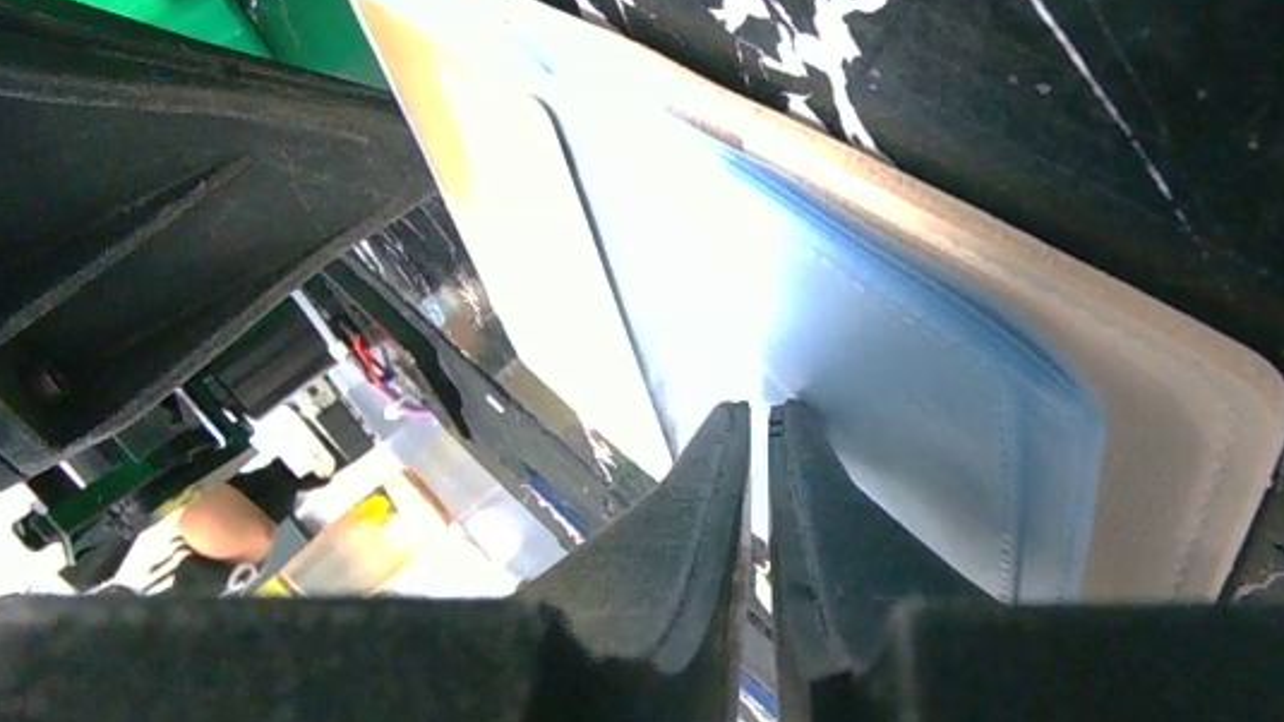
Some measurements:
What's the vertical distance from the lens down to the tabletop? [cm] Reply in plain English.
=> It's 5.6 centimetres up.
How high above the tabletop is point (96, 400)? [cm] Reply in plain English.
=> Its height is 7.3 centimetres.
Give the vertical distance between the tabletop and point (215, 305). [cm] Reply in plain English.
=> Its height is 5.1 centimetres.
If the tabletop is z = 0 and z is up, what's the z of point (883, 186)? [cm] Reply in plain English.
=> Its height is 0.0 centimetres.
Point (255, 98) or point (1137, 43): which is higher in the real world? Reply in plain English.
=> It's point (255, 98).
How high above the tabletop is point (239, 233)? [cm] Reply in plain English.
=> It's 4.1 centimetres up.
